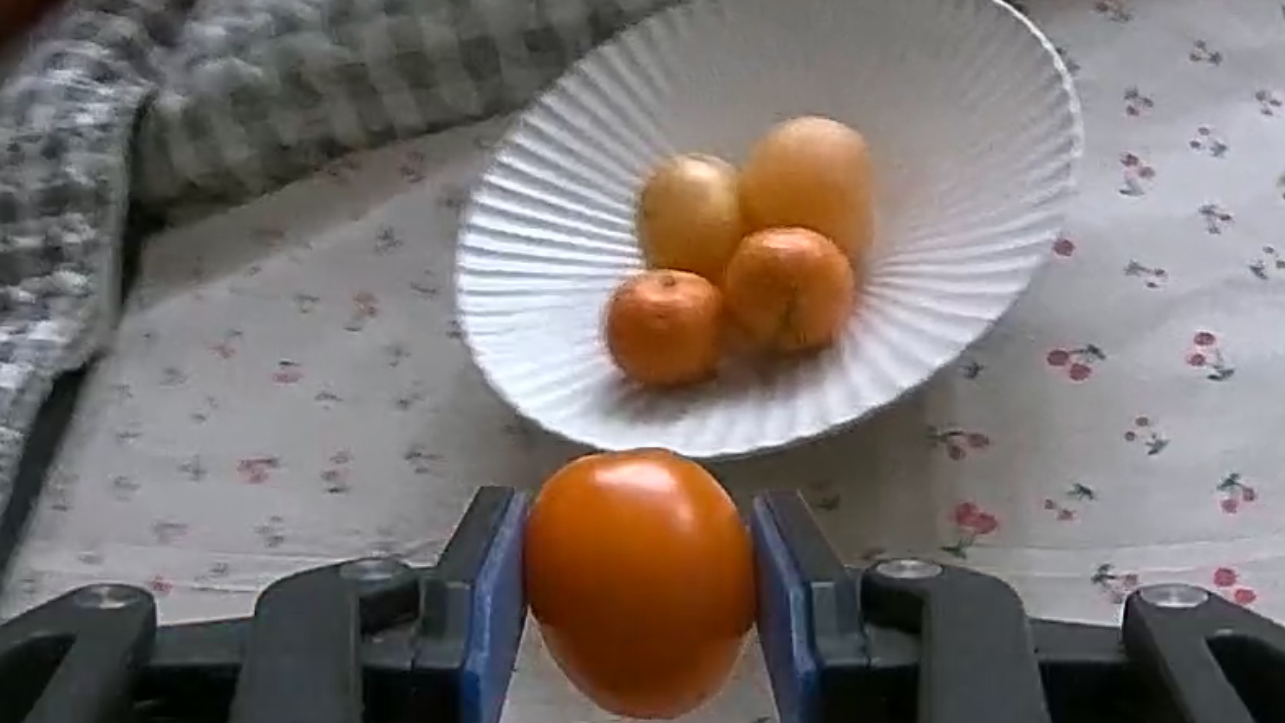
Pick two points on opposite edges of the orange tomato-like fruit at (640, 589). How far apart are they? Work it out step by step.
Actual span ≈ 3.1 cm
Edge pixels: (640, 452), (640, 718)
Apparent span = 718 - 452 = 266 px
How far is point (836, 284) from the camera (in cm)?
35.4
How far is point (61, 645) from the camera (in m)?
0.082
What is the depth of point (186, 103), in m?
0.564
